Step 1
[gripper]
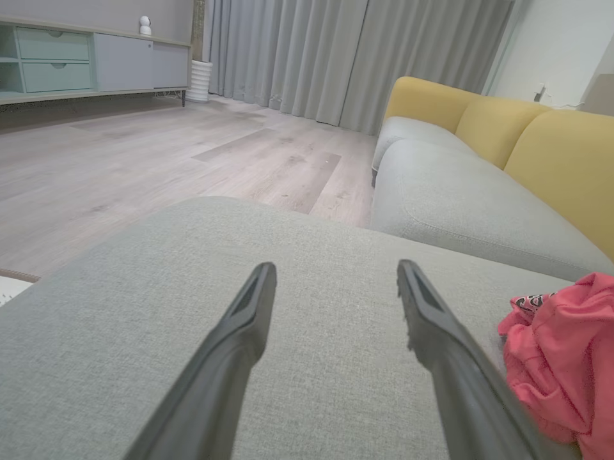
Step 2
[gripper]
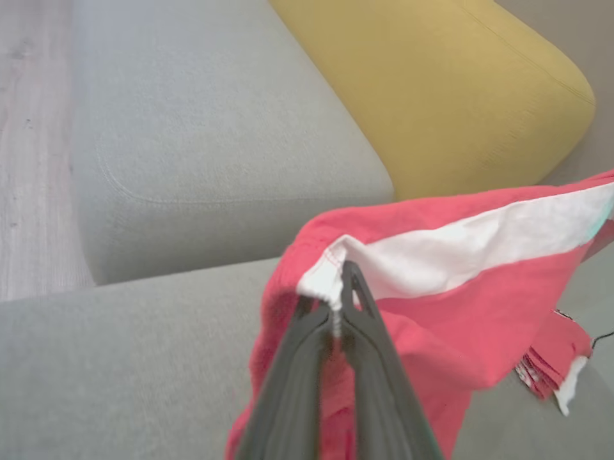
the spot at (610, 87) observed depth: 62 cm
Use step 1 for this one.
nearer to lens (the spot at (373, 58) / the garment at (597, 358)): the garment at (597, 358)
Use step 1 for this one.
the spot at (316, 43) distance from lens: 354 cm
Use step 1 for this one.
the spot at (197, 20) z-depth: 307 cm
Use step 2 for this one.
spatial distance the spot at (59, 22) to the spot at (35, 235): 100 cm
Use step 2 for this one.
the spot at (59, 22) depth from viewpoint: 120 cm
